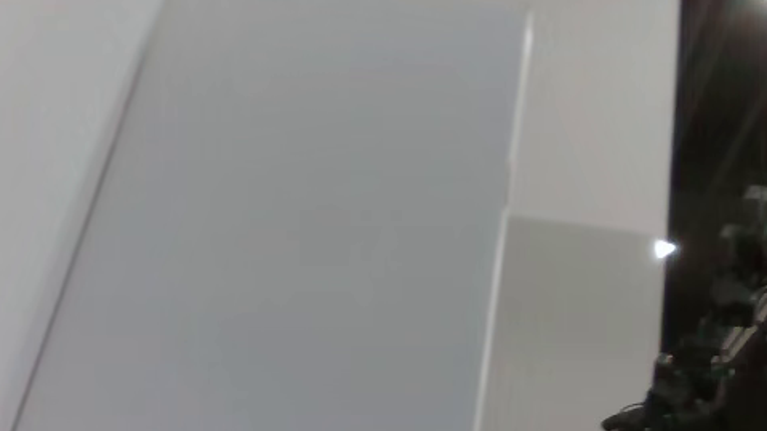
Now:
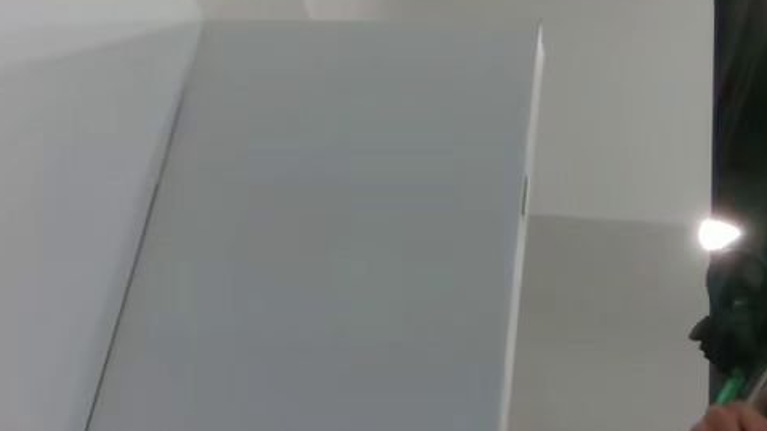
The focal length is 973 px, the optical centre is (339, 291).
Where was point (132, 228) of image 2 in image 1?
[82, 190]
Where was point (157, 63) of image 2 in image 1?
[120, 13]
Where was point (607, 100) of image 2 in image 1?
[569, 103]
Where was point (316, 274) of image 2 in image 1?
[282, 253]
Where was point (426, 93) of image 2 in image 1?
[409, 69]
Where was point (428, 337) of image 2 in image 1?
[401, 328]
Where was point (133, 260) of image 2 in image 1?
[82, 225]
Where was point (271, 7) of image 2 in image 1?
out of view
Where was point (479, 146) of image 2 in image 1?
[463, 129]
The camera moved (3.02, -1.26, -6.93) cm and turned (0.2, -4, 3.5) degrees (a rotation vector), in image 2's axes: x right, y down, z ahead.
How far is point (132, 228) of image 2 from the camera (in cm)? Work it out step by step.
Same point in image 1: (82, 190)
Lens distortion: small
Without the rotation = (82, 190) rotated by (-0.2, 4, -3.5) degrees = (148, 209)
Disparity in y = 209 − 228 = -19 px
Pixels from centre = 209 − 291 = -82 px
Depth = (focal length × move down − pixels from centre × move ahead) / disparity = (973 × (-1.26) − (-82) × (-6.93)) / (-19) = (-1225.98 − 568.26) / (-19) = -1794.24 / (-19) = 94.4 cm
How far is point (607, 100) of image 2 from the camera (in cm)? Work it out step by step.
Same point in image 1: (569, 103)
Lens distortion: small
Without the rotation = (569, 103) rotated by (-0.2, 4, -3.5) degrees = (630, 87)
Disparity in x = 630 − 607 = 23 px
Pixels from centre = 630 − 339 = 291 px
Depth = (focal length × move right − pixels from centre × move ahead) / disparity = (973 × 3.02 − 291 × (-6.93)) / 23 = (2938.46 − (-2016.63)) / 23 = 4955.09 / 23 = 215.4 cm
